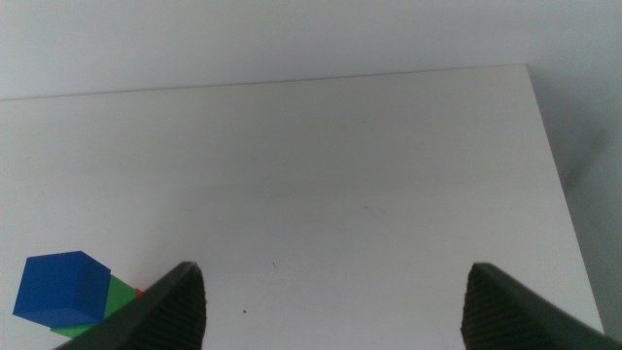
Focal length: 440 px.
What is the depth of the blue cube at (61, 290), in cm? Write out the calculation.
True size ~ 6.6 cm
Opposite edges: (56, 326), (68, 252)
Size in the image = sqrt((68 - 56)**2 + (326 - 252)**2) = 75 px
Depth = focal length * true size / size in the image = 440 * 6.6 / 75 = 38.7 cm
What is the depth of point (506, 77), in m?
0.63
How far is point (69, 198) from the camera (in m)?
0.60
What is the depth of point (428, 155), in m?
0.57
